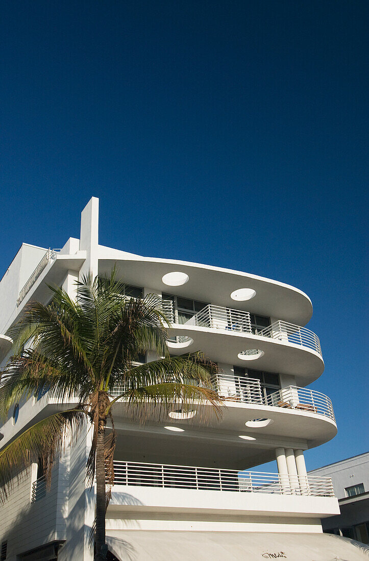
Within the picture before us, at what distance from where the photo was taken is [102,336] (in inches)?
548

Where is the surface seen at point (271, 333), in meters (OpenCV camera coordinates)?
(4.61, 2.79, 28.58)

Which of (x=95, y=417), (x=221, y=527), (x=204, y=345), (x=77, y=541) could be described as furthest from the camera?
(x=204, y=345)

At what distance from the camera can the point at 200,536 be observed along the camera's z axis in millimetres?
19641

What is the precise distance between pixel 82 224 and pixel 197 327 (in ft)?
22.8

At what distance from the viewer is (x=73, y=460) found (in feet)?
64.7

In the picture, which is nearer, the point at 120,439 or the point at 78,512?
the point at 78,512

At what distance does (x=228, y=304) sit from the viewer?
29172mm

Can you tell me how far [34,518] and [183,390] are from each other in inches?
442

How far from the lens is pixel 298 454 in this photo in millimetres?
28047

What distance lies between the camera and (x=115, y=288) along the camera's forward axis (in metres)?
14.9

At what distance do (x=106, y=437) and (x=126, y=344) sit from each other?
2484 millimetres

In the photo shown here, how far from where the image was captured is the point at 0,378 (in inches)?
558

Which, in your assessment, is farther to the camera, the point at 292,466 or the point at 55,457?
the point at 292,466

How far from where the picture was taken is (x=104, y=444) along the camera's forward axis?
13.5 metres

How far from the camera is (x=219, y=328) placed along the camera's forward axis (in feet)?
87.9

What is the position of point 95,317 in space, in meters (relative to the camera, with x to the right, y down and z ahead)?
(-2.32, 0.96, 14.05)

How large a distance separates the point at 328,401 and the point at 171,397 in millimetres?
16353

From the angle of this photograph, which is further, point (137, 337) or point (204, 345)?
point (204, 345)

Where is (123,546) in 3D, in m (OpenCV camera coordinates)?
(-1.90, 8.32, 16.88)

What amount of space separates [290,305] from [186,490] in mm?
12598

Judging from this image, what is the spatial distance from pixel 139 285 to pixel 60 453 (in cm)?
950

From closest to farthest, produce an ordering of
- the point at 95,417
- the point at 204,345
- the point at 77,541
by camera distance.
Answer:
the point at 95,417, the point at 77,541, the point at 204,345
